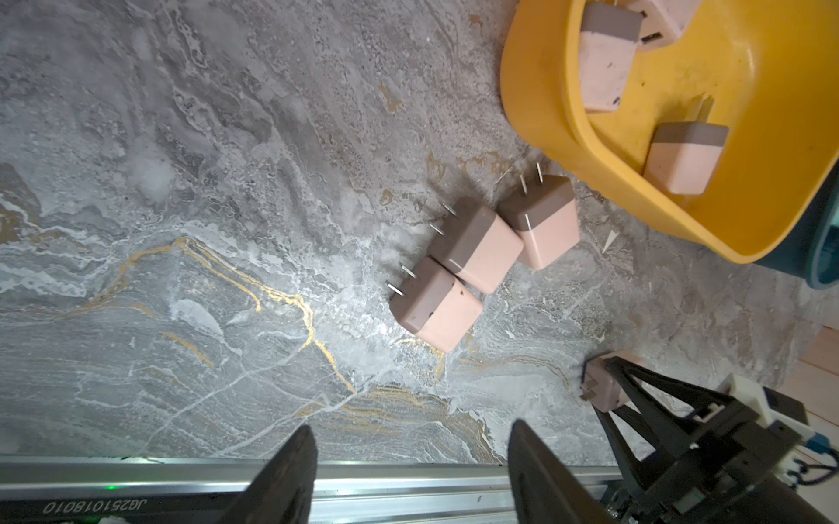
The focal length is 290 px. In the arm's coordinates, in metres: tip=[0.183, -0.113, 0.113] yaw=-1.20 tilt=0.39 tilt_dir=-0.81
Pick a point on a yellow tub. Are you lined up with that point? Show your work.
Yellow tub: pixel (756, 53)
Where the gripper would land: (355, 303)
Offset right in the picture: about 0.308 m
Offset up in the picture: about 0.151 m
Picture right, in the arm's axes = (cos(yaw), sin(yaw)) = (cos(-1.20), sin(-1.20)) = (0.362, -0.932)
Picture up, in the arm's axes = (-sin(yaw), cos(yaw)) = (0.932, 0.362)
Move = offset right * picture right + offset up * picture up = 0.308 * (0.362, -0.932) + 0.151 * (0.932, 0.362) = (0.252, -0.232) m
New position = tip + move = (0.183, -0.113) + (0.252, -0.232) = (0.435, -0.345) m
Distance to move = sqrt(0.252^2 + (-0.232)^2) = 0.343 m
Lined up (within 0.02 m)? 0.343 >= 0.02, so no
